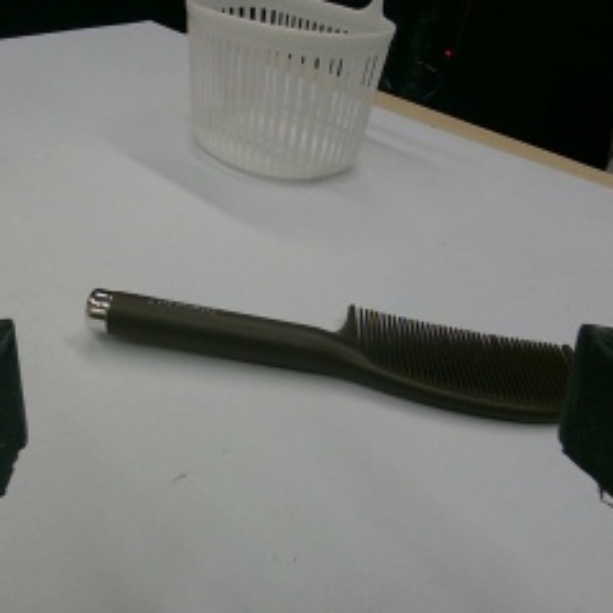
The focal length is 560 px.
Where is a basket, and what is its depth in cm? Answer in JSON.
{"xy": [284, 54], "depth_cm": 31.2}
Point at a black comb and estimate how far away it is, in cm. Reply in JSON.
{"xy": [486, 376], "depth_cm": 23.0}
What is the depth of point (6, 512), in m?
0.178
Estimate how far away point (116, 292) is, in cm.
23.4
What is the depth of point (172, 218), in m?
0.325
